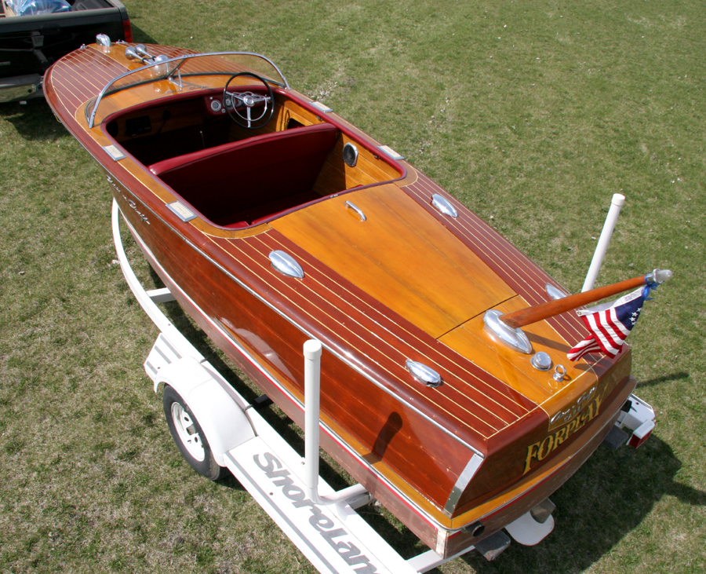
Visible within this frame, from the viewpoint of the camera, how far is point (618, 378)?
2713 millimetres

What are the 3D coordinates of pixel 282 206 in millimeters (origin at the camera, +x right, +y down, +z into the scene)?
(-556, -639, 4195)

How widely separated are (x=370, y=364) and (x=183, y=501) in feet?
4.83

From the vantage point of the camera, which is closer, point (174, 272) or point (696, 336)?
point (174, 272)

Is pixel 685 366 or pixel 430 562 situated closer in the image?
pixel 430 562

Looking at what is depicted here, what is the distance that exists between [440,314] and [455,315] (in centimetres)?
8

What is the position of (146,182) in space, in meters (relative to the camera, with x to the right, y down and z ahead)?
(-1.26, -0.64, 3.23)

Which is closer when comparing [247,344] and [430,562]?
[430,562]

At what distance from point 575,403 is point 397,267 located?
1.10 m

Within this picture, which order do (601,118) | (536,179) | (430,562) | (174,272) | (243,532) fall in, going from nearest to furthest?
(430,562)
(243,532)
(174,272)
(536,179)
(601,118)

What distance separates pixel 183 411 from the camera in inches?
122

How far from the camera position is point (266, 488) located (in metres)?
2.60

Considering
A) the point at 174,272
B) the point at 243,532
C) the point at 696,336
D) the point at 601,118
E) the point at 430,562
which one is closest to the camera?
the point at 430,562

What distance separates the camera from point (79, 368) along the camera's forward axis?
11.8ft

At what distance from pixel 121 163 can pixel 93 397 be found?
59.8 inches

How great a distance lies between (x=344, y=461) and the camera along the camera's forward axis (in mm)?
2652

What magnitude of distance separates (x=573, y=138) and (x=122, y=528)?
616 centimetres

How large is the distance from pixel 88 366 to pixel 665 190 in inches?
232

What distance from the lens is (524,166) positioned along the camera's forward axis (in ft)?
19.4

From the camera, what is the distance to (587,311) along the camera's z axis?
8.04 feet

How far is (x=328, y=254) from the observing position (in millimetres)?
2879

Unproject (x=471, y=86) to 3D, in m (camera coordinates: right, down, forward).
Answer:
(1.59, -2.70, 7.14)

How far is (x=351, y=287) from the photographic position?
2732mm
